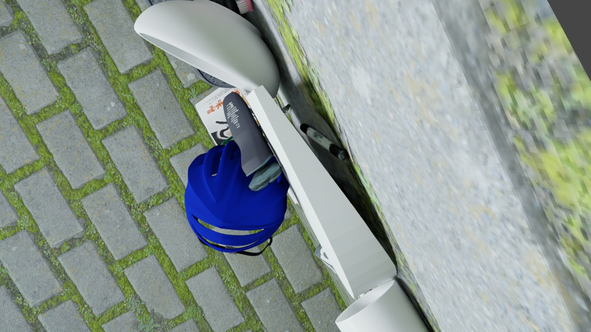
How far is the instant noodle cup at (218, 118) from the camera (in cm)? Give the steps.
Edge pixels: (203, 125), (248, 93)
Physical size ≈ 9.4 cm
Size in the image = sqrt((248 - 203)^2 + (125 - 93)^2) = 55 px
Focal length ≈ 420 px
Depth = focal length * physical size / size in the image = 420 * 9.4 / 55 = 71.8 cm
